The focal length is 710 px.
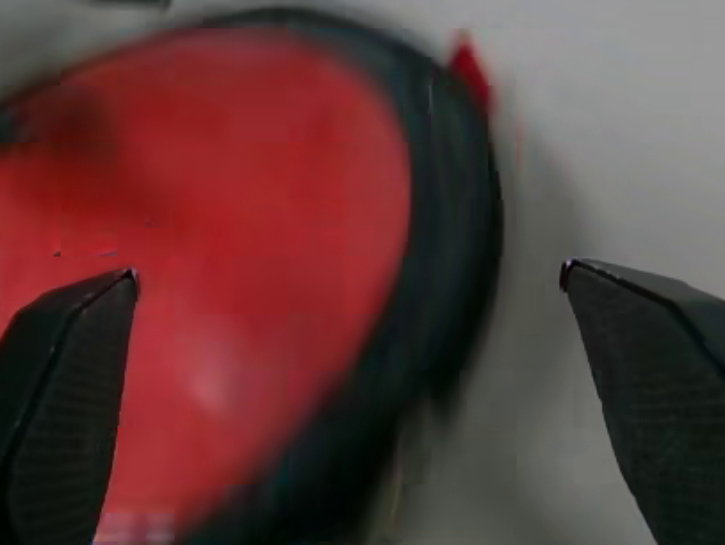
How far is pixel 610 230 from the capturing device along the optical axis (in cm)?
17.3

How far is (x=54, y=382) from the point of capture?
67 mm

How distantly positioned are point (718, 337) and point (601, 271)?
0.074 feet

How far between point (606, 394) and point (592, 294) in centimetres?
1.3

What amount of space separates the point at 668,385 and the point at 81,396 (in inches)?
2.49

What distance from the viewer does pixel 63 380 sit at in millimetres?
69

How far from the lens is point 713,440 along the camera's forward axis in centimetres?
7.4

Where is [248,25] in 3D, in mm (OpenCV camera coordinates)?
(-34, -74, 205)

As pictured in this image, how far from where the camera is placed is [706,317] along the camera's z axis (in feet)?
0.258

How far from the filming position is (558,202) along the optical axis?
18.1 cm

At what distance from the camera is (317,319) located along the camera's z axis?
14.8 centimetres

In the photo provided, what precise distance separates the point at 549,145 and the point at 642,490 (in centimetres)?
12.1

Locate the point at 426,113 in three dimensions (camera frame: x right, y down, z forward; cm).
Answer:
(1.6, -4.0, 17.7)

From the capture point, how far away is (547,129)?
19.5 centimetres

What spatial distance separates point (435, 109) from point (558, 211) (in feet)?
0.129

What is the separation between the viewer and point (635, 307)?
3.42 inches

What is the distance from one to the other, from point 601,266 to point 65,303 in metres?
0.070

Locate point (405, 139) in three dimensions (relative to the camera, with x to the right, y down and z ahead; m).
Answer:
(0.010, -0.032, 0.172)
